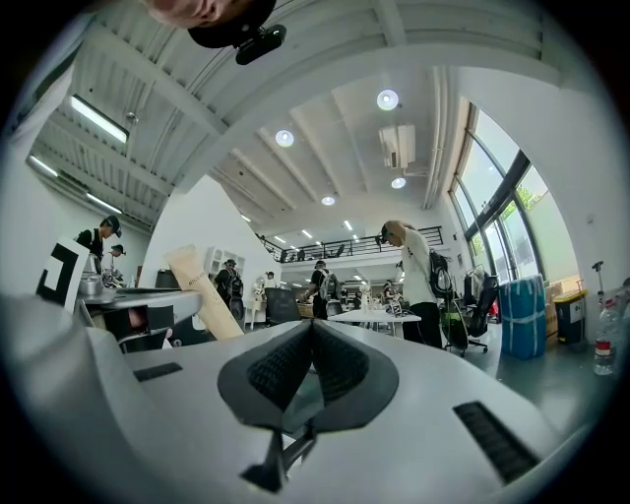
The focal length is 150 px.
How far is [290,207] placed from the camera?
743.7 centimetres

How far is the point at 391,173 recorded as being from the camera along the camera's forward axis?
5021 mm

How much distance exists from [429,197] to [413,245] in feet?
17.552

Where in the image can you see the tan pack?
[212,307]

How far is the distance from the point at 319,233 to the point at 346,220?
4.644 ft

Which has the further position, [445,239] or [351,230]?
[351,230]

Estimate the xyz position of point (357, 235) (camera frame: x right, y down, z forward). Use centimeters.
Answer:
(180.8, -58.9, 617.9)

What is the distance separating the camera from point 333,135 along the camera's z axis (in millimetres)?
4112

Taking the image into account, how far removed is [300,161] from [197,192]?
3886 mm

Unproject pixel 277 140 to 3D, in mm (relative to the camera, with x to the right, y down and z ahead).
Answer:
(-1064, -3048, 3537)

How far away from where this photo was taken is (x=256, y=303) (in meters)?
3.935

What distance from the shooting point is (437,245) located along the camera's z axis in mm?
4466

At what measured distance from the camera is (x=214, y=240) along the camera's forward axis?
10.320 feet

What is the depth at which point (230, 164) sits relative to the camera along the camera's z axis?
5.050 metres

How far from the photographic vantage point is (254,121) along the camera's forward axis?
1093mm

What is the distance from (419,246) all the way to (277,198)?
22.907ft

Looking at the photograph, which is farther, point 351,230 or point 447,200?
point 351,230

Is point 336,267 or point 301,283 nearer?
point 336,267
